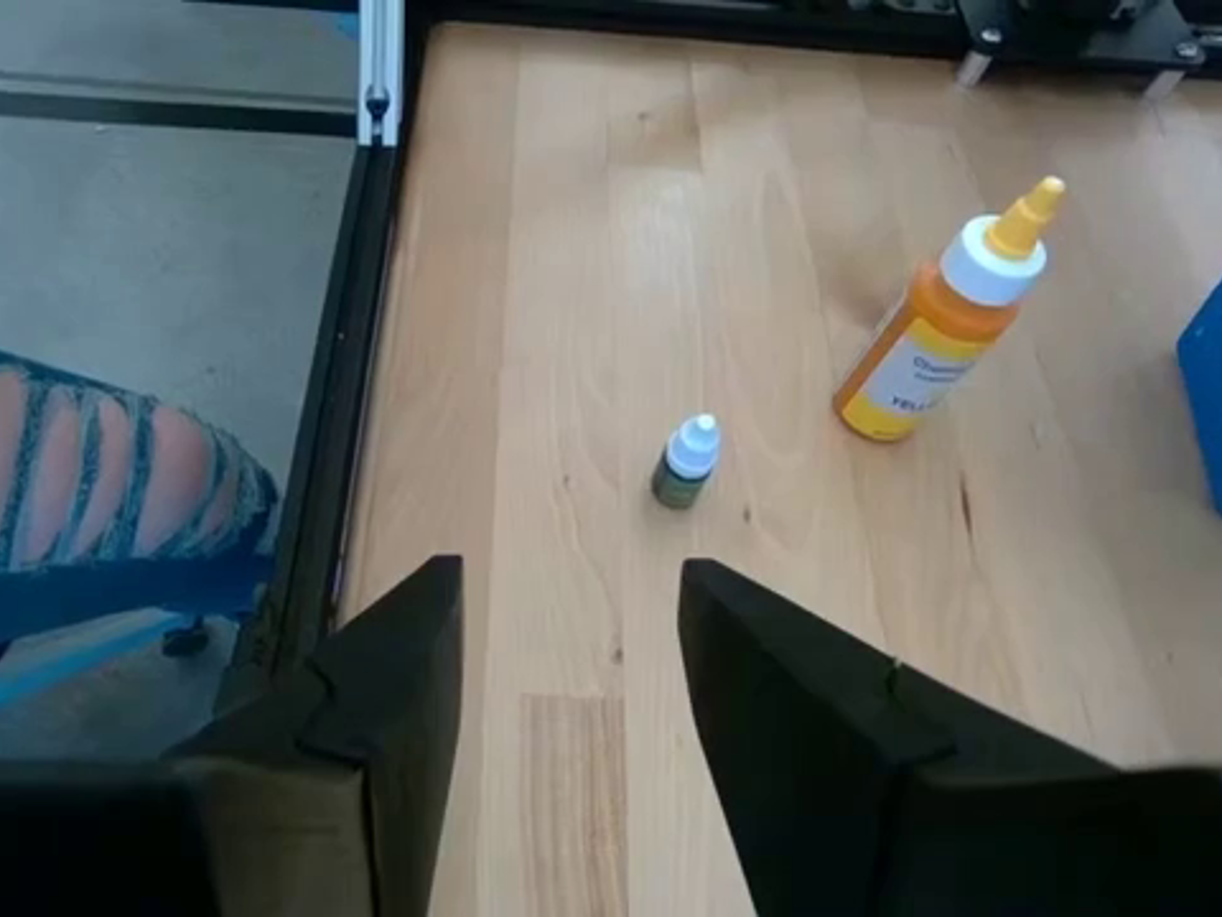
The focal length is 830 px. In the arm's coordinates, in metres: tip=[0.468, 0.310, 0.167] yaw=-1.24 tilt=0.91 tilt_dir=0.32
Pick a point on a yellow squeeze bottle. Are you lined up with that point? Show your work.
Yellow squeeze bottle: at (935, 322)
Going straight down, the gripper lands at: (530, 806)
Error right in the image ≈ 0.137 m
Error up in the image ≈ 0.143 m
Image right, in the arm's axes = (cos(yaw), sin(yaw)) = (cos(-1.24), sin(-1.24)) = (0.325, -0.946)
Image up, in the arm's axes = (-sin(yaw), cos(yaw)) = (0.946, 0.325)
Move = error right × image right + error up × image up = 0.137 × (0.325, -0.946) + 0.143 × (0.946, 0.325) = (0.180, -0.083) m
New position = tip + move = (0.468, 0.310) + (0.180, -0.083) = (0.648, 0.227) m
Distance to move = √(0.180² + (-0.083)²) = 0.198 m
Lined up (within 0.02 m)? 0.198 ≥ 0.02, so no
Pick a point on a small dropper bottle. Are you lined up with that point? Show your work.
Small dropper bottle: at (683, 459)
Going straight down, the gripper lands at: (530, 806)
Error right in the image ≈ 0.054 m
Error up in the image ≈ 0.109 m
Image right, in the arm's axes = (cos(yaw), sin(yaw)) = (cos(-1.24), sin(-1.24)) = (0.325, -0.946)
Image up, in the arm's axes = (-sin(yaw), cos(yaw)) = (0.946, 0.325)
Move = error right × image right + error up × image up = 0.054 × (0.325, -0.946) + 0.109 × (0.946, 0.325) = (0.121, -0.016) m
New position = tip + move = (0.468, 0.310) + (0.121, -0.016) = (0.589, 0.294) m
Distance to move = √(0.121² + (-0.016)²) = 0.122 m
Lined up (within 0.02 m)? 0.122 ≥ 0.02, so no
